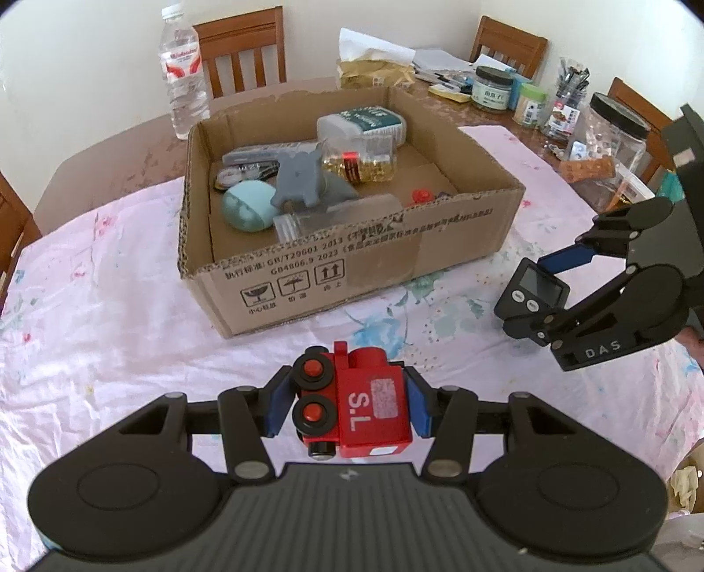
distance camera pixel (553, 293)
225 mm.
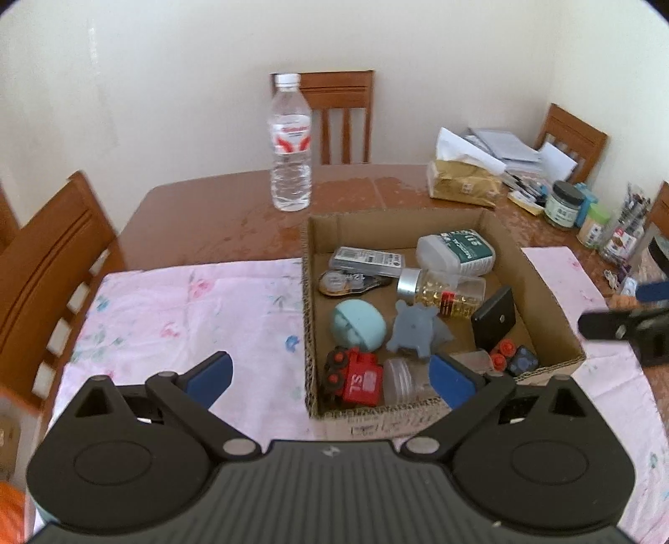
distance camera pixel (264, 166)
1222 mm.
